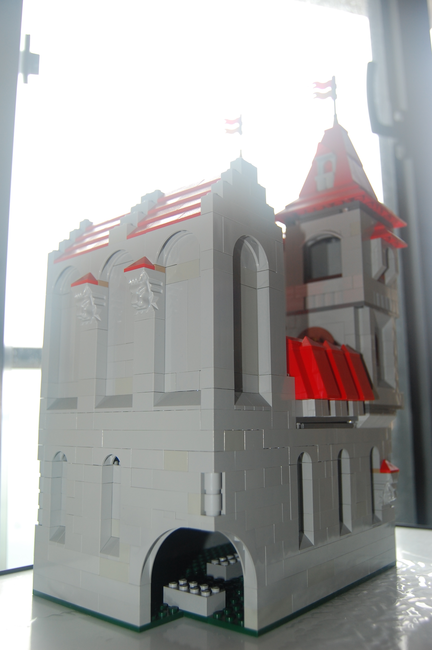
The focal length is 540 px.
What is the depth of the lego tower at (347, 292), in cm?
42.7
